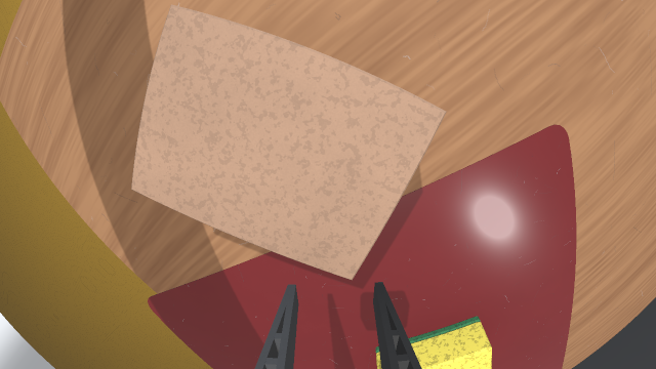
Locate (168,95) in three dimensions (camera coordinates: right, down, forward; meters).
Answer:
(-0.063, -0.035, 0.104)

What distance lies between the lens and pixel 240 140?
0.111m

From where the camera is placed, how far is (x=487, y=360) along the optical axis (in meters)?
0.202

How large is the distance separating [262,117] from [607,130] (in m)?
0.247

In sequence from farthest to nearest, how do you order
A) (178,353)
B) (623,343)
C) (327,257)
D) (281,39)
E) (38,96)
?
(178,353)
(623,343)
(38,96)
(327,257)
(281,39)

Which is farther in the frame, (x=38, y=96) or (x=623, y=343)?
(x=623, y=343)

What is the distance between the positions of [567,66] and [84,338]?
2942 mm

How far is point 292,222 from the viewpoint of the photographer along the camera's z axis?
0.405ft

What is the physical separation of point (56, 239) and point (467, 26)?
206.0 cm

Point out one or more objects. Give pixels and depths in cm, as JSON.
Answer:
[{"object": "sponge", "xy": [452, 347], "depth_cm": 21.3}, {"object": "box", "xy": [276, 140], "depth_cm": 11.0}]

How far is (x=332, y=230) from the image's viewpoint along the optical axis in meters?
0.124

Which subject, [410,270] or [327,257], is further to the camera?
[410,270]

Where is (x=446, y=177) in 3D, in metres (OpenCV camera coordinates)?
(0.075, -0.004, 0.183)

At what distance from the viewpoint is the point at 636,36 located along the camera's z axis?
0.128m

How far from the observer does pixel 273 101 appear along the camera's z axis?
0.105 m

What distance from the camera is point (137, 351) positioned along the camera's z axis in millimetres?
1600

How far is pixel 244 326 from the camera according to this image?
9.64 inches

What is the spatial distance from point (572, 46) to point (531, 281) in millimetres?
194
